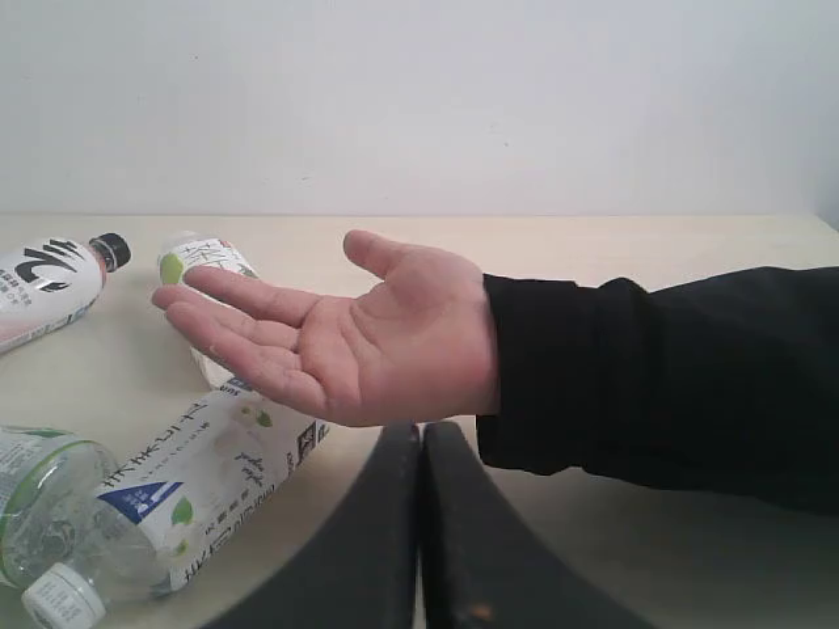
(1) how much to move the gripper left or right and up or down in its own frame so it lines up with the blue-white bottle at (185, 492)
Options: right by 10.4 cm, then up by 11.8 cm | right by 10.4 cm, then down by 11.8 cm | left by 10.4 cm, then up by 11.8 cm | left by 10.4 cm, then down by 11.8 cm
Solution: left by 10.4 cm, then down by 11.8 cm
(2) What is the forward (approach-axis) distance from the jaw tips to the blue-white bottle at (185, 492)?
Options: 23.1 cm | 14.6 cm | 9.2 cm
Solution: 14.6 cm
